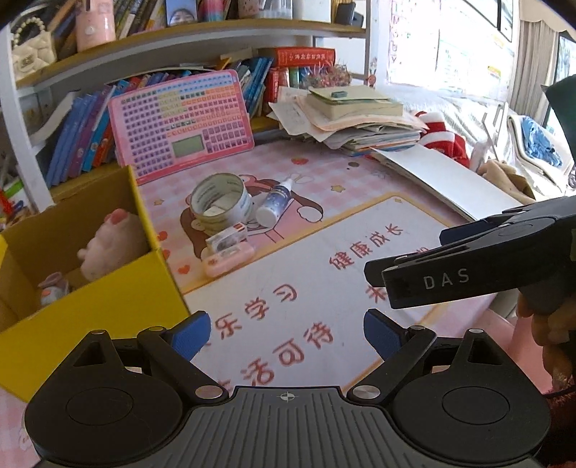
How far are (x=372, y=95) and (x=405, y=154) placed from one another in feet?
0.576

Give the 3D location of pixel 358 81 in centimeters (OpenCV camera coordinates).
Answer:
(22.5, -54.6, 73.4)

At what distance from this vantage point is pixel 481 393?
49 millimetres

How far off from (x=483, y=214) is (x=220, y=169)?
1.763 feet

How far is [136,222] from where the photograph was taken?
29.5cm

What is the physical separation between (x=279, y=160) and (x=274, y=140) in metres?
0.134

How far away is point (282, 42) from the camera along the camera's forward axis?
0.741 m

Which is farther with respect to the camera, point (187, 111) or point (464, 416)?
point (187, 111)

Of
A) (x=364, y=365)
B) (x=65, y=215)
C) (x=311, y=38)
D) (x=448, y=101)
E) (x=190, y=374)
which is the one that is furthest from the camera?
(x=448, y=101)

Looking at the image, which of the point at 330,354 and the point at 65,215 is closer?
the point at 330,354

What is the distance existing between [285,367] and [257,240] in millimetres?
187

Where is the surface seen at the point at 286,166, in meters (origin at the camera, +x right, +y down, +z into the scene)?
(-0.005, -0.174, 0.548)

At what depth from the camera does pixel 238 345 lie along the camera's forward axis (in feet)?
0.832

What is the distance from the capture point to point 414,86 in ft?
3.772

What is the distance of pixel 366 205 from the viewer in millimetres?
438

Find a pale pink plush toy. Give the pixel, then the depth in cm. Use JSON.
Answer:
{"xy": [115, 244], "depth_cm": 27.6}

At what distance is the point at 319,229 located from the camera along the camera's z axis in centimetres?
38.9

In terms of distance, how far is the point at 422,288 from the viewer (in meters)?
0.105
